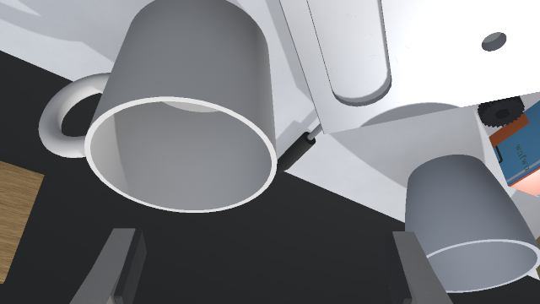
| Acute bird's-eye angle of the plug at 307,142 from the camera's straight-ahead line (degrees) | 31° |
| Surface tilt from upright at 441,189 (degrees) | 12° |
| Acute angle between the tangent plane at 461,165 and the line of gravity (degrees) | 15° |
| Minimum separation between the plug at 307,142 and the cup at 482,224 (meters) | 0.082 meters |
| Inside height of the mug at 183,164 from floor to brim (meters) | 0.067 meters |
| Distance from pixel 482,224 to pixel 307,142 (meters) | 0.117 meters |
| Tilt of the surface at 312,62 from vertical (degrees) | 90° |
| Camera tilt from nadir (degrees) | 52° |
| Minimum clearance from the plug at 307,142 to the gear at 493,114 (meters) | 0.094 meters |
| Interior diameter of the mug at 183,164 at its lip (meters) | 0.080 meters |
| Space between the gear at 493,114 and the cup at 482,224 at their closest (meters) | 0.034 meters |
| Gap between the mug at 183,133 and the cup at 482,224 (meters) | 0.125 meters |
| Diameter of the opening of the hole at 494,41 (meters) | 0.012 meters |
